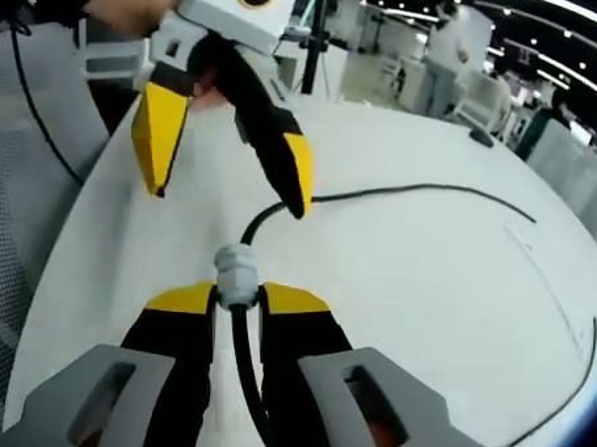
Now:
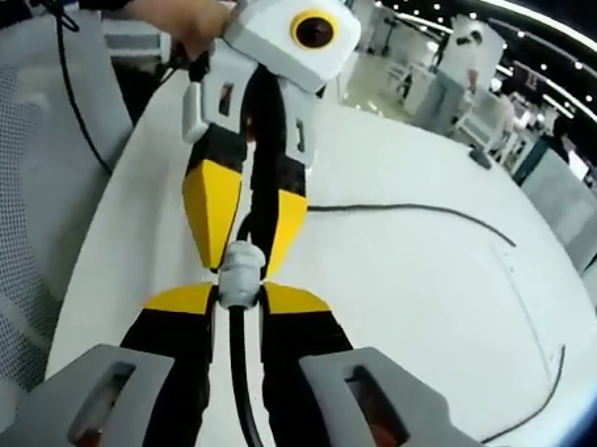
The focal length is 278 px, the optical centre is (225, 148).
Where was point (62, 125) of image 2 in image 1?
[31, 135]
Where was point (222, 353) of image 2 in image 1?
hidden
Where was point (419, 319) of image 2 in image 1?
[431, 308]
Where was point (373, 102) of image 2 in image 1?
[369, 100]
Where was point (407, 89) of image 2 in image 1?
[401, 83]
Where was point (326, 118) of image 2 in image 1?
[312, 112]
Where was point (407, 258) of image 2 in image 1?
[411, 244]
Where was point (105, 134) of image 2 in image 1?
[75, 144]
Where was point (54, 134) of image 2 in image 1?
[23, 143]
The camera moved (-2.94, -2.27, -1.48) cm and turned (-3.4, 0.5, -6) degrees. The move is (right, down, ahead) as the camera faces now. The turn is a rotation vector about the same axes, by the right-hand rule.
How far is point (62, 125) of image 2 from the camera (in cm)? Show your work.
Match in image 1: (31, 135)
Lens distortion: too large to triangulate
Depth by eye ≈ 22.6 cm
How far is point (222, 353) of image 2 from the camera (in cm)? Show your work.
Match in image 1: hidden, so can't triangulate
Depth by eye ≈ 14.9 cm
